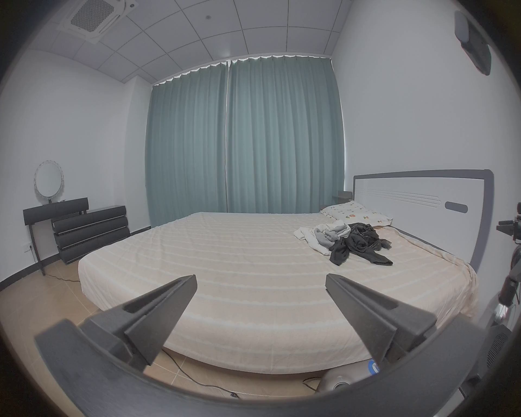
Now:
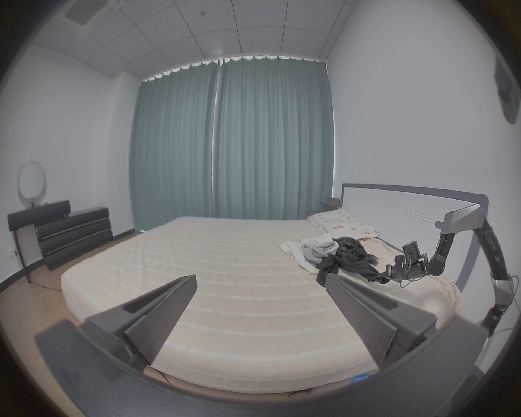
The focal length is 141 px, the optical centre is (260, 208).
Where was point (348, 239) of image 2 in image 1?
[359, 224]
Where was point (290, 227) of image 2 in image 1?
[303, 218]
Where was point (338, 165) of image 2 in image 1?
[348, 158]
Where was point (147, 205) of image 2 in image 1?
[163, 203]
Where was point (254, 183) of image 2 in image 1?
[266, 179]
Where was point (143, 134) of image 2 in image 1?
[157, 136]
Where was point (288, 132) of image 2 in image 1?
[298, 128]
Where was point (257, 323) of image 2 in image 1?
[273, 295]
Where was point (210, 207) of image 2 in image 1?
[225, 203]
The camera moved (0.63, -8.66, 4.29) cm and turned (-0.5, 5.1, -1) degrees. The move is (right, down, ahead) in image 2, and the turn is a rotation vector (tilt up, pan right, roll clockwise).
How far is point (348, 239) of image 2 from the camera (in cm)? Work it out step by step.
In image 1: (359, 224)
Lens distortion: too large to triangulate
Estimated depth ≈ 73.5 cm
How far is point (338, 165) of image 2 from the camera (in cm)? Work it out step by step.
In image 1: (348, 158)
Lens distortion: too large to triangulate
Estimated depth ≈ 170.1 cm
